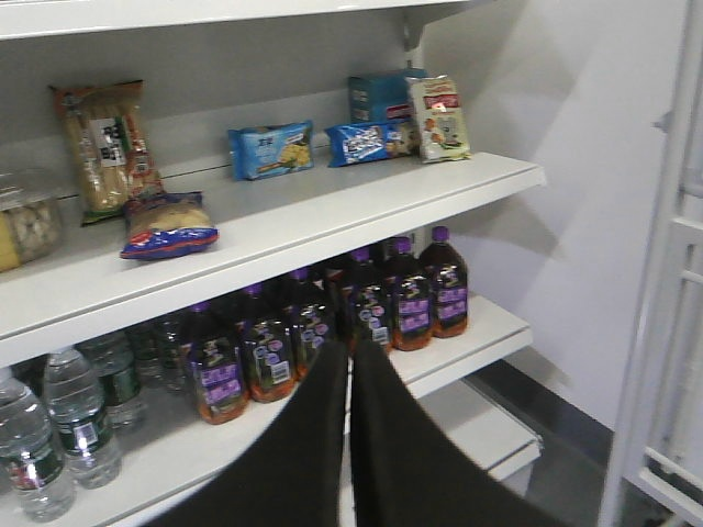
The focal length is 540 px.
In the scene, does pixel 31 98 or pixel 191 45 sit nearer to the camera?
pixel 31 98

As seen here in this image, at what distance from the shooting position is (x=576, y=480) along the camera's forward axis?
1.069 metres

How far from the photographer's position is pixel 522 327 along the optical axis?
3.252 feet

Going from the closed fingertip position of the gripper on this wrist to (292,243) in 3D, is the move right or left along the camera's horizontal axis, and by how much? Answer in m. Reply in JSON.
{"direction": "left", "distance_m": 0.071}

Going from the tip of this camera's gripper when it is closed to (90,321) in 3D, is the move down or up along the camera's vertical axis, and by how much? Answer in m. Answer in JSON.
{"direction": "down", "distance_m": 0.051}

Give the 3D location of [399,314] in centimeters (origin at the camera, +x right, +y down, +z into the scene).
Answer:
(7.6, 11.2, 88.9)

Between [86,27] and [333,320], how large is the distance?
51.2cm

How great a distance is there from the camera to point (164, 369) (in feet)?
2.927

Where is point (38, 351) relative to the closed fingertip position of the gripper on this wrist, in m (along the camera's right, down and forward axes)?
(-0.323, 0.079, 0.442)

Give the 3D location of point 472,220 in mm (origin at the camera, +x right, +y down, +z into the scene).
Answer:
(259, -56, 1175)

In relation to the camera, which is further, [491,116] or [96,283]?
[491,116]

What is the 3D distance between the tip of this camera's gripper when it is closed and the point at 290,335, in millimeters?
668

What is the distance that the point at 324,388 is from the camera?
8.8 centimetres

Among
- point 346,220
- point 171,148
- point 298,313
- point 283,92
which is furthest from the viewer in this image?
point 283,92

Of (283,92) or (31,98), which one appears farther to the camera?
(283,92)

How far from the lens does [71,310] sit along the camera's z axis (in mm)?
587

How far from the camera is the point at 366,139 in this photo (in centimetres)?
92.6

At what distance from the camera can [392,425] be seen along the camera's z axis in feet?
0.256

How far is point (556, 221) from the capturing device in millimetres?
1008

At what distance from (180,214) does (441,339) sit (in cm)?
48.9

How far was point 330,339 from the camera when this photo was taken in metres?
0.829

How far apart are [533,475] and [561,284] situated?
385mm

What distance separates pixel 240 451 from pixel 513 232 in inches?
26.60

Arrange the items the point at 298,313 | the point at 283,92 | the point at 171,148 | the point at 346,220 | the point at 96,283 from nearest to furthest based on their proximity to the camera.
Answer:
1. the point at 96,283
2. the point at 346,220
3. the point at 298,313
4. the point at 171,148
5. the point at 283,92

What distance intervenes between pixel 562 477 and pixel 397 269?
0.570 meters

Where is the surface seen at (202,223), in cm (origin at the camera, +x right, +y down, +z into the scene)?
(-19.6, -3.0, 71.0)

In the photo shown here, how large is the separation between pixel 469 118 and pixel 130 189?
65.4 cm
